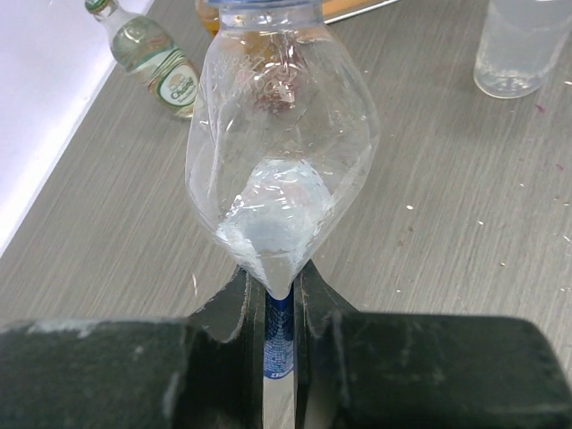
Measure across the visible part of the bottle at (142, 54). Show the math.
True span ≈ 6.0 cm
Endpoints: (125, 70), (166, 33)
Span in the image = √((166 − 125)² + (70 − 33)²) = 55 px
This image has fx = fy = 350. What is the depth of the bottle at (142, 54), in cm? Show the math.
Distance from the camera = focal length × true span / span in the image = 350 × 6.0 / 55 = 38.2 cm
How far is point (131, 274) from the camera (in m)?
0.419
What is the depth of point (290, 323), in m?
0.118
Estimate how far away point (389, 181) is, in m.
0.350
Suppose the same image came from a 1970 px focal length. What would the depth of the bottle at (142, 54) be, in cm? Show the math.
Distance from the camera = focal length × true span / span in the image = 1970 × 6.0 / 55 = 214.9 cm
